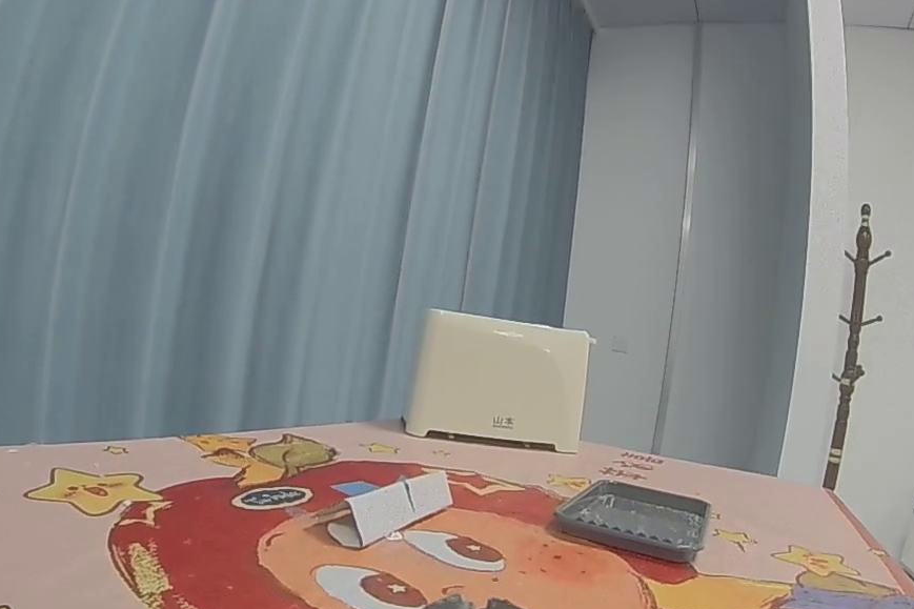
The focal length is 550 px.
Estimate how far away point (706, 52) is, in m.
2.736
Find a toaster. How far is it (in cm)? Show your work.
Position in the image: (489, 378)
Edge pixels: (416, 371), (585, 391)
Size in pixels = √((585 − 416)² + (391 − 371)²) = 170 px
Real size ≈ 21.9 cm
Distance from the camera = focal length × real size / size in pixels = 550 × 21.9 / 170 = 70.9 cm
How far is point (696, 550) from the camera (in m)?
0.330
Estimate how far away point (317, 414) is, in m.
1.332
